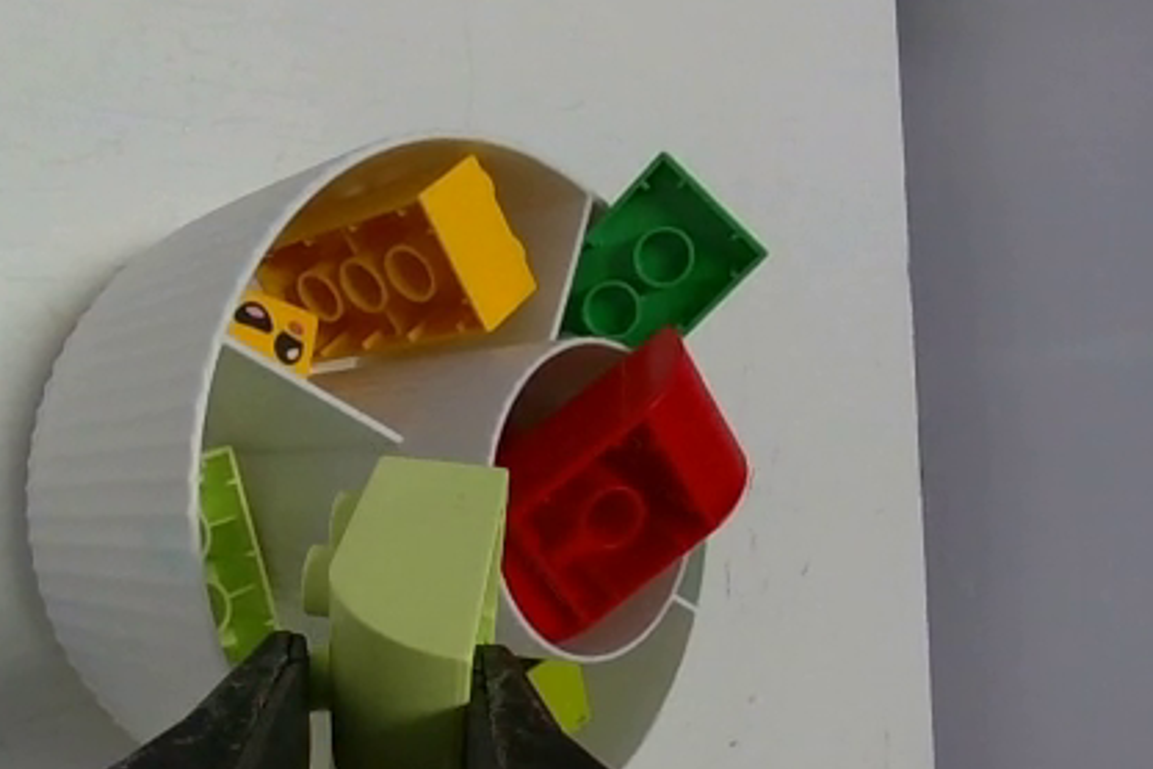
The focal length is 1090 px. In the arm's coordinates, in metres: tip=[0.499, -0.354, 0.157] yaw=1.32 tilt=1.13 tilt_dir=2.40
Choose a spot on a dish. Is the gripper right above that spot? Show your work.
Dish: at (120, 507)
Spot straight below the gripper: (151, 647)
Error right in the image ≈ -0.006 m
Error up in the image ≈ 0.024 m
Image right, in the arm's axes = (cos(yaw), sin(yaw)) = (cos(1.32), sin(1.32)) = (0.248, 0.969)
Image up, in the arm's axes = (-sin(yaw), cos(yaw)) = (-0.969, 0.248)
Move = error right × image right + error up × image up = -0.006 × (0.248, 0.969) + 0.024 × (-0.969, 0.248) = (-0.025, 0.000) m
New position = tip + move = (0.499, -0.354) + (-0.025, 0.000) = (0.474, -0.354) m
Distance to move = √((-0.025)² + 0.000²) = 0.025 m
Lined up (within 0.02 m)? 0.025 ≥ 0.02, so no
